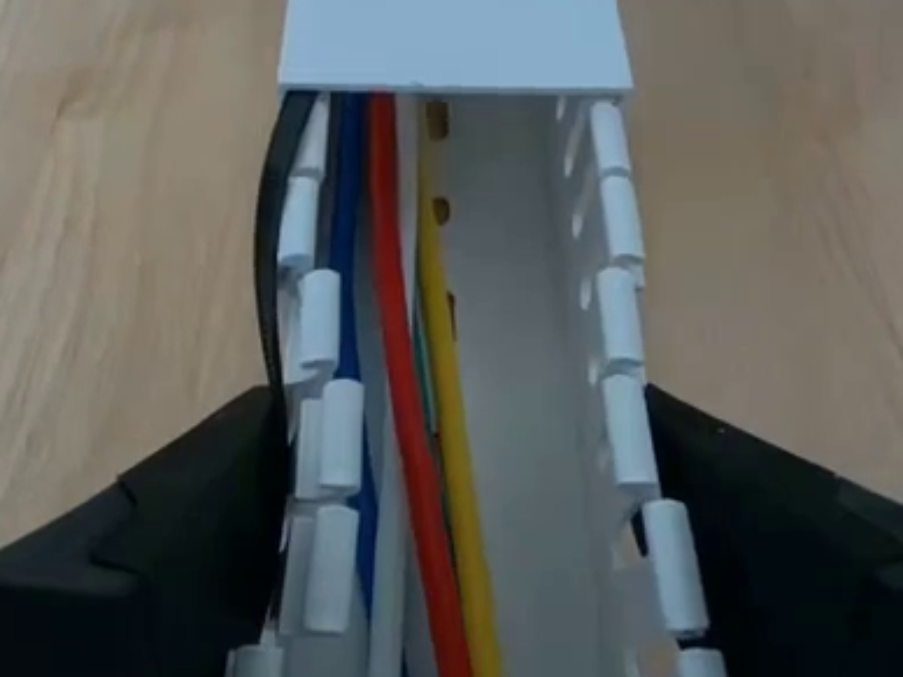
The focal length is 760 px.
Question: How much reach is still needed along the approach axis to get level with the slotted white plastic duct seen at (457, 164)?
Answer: Still 2.6 in.

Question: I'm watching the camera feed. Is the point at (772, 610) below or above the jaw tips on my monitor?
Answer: In the shot, the point at (772, 610) is below the jaw tips.

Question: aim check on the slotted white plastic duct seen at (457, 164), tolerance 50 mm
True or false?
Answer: true

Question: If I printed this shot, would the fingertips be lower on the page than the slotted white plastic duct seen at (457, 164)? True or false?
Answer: True.

